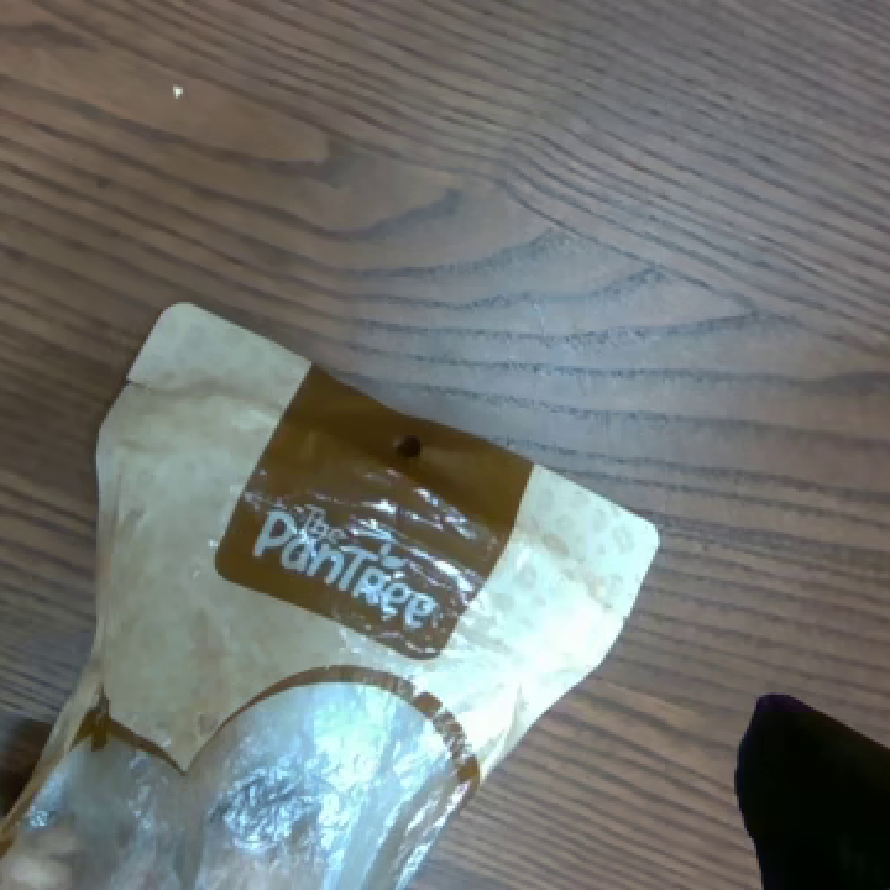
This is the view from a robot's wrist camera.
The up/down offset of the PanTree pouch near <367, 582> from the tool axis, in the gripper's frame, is 0.06 m down.
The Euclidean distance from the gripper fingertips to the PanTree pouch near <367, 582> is 0.12 m.
